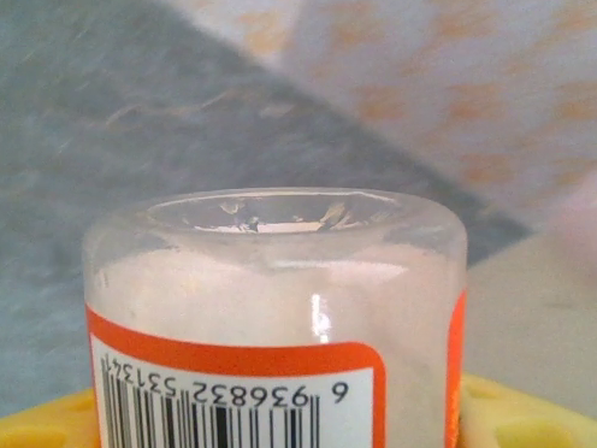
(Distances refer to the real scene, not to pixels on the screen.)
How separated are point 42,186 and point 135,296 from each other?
0.356 metres

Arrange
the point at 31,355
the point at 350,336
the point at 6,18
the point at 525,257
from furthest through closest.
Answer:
the point at 525,257 > the point at 6,18 > the point at 31,355 > the point at 350,336

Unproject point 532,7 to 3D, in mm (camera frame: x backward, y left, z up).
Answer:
(-387, -187, 173)

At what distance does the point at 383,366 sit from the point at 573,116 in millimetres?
479

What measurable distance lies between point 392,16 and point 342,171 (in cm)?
15.5

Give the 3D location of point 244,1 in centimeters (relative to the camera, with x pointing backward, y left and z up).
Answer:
(-45.9, 5.3, 21.8)

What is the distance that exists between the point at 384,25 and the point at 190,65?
0.628 feet

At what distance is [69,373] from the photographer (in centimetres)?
32.2

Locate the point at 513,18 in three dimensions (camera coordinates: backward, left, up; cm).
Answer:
(-39.8, -17.7, 17.0)

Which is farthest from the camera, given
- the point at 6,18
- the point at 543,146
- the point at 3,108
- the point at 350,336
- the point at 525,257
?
the point at 525,257

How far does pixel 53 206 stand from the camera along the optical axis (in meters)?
0.361

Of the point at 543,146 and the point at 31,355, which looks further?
the point at 543,146

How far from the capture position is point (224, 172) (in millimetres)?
439

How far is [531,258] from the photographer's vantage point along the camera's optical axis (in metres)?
0.549

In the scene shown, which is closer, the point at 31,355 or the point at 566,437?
the point at 566,437

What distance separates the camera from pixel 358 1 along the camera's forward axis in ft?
1.398

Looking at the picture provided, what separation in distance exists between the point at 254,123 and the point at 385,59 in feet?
0.467

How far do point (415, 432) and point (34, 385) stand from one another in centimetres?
32.3

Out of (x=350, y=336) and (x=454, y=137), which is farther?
(x=454, y=137)

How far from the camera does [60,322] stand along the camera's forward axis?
332 mm

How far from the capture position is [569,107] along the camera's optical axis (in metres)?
0.449

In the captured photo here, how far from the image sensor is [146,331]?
0.191 ft

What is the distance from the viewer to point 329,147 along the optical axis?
506 millimetres
